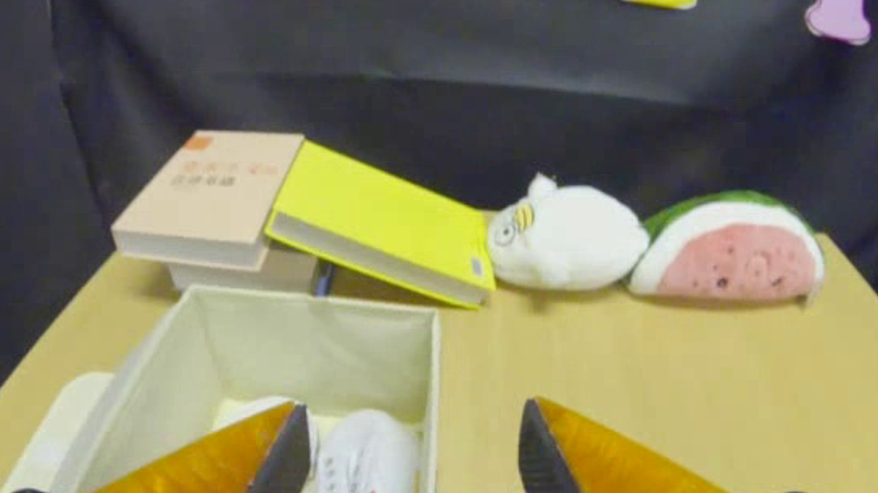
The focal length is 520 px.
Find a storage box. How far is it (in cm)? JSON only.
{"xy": [242, 345], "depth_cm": 36.4}
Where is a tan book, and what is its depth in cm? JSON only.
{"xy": [192, 221], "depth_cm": 49.4}
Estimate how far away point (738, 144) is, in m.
0.753
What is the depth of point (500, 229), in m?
0.618
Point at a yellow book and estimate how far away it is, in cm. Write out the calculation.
Location: (356, 216)
Endpoints: (283, 186), (491, 272)
Apparent span = sqrt((491 - 283)^2 + (272 - 186)^2) = 225 px
Physical span: about 25.8 cm
Distance = focal length * physical span / apparent span = 520 * 25.8 / 225 = 59.6 cm
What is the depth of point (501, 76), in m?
0.714
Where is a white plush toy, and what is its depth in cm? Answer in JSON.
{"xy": [564, 232], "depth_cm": 56.6}
